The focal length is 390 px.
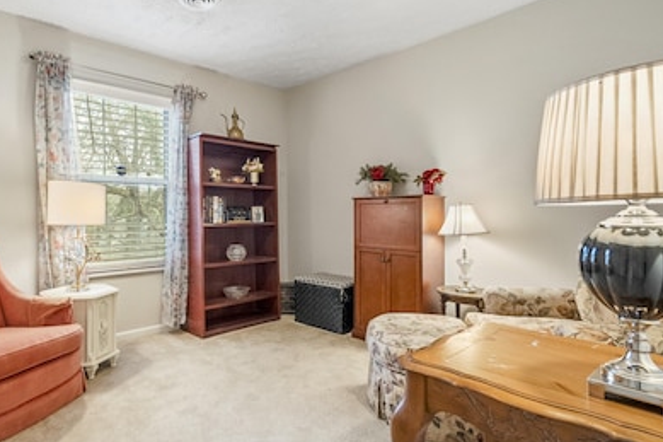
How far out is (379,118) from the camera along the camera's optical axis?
13.0 ft

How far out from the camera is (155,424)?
1916 millimetres

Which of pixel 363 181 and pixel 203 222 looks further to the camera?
pixel 363 181

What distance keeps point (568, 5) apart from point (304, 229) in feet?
9.49

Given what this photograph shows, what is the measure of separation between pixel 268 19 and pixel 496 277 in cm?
265

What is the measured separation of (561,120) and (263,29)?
2628 millimetres

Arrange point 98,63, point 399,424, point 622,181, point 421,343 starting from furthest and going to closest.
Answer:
point 98,63, point 421,343, point 399,424, point 622,181

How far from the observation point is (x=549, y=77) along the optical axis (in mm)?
3137

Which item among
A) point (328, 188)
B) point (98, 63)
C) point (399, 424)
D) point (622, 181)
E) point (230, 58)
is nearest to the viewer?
point (622, 181)

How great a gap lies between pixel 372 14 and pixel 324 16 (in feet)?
1.18

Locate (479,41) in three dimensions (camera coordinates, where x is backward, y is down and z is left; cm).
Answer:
(-341, -142, -109)

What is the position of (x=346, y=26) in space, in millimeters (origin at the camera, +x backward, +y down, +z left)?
(-3209, -1560, -59)

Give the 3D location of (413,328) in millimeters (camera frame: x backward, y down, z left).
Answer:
(-2379, 612, -412)

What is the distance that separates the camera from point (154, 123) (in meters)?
3.44

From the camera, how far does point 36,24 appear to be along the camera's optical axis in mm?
2561

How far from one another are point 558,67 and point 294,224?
109 inches

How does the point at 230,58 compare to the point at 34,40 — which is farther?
the point at 230,58

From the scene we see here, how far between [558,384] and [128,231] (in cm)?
326

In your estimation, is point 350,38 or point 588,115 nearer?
point 588,115

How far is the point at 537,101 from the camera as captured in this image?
10.4 ft

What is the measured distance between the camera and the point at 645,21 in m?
2.84

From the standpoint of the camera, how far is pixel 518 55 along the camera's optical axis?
10.6 feet

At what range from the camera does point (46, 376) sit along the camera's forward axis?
1800 millimetres
